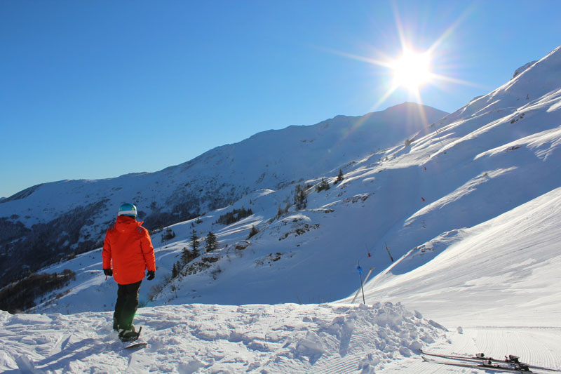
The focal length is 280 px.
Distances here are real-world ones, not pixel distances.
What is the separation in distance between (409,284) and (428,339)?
18.4ft

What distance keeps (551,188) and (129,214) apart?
17.2 m

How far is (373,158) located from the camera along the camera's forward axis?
5134 cm

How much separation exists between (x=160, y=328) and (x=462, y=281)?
7.76 metres

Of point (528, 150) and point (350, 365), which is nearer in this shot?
point (350, 365)

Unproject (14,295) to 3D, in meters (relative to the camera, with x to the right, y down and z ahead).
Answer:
(-33.09, 13.43, 34.41)

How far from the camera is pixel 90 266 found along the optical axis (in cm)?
3447

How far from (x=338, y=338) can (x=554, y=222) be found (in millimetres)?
8703

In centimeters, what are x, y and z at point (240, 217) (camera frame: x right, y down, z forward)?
(-647, 493, 4522)

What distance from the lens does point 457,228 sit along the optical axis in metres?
14.2

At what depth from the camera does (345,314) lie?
5.16 metres

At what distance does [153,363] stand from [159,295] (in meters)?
13.9

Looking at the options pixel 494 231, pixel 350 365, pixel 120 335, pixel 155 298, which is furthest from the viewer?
pixel 155 298

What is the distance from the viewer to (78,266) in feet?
121

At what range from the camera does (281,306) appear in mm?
6383

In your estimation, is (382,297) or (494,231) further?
(494,231)

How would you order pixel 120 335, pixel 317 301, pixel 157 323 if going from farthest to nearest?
pixel 317 301, pixel 157 323, pixel 120 335

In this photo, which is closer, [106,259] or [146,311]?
[106,259]

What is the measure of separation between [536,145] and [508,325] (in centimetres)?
1811

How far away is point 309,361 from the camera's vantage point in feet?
11.6

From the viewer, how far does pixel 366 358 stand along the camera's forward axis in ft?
11.5

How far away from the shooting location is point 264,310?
5.99 meters

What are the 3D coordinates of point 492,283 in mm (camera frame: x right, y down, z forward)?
(5330, 2414, 6953)
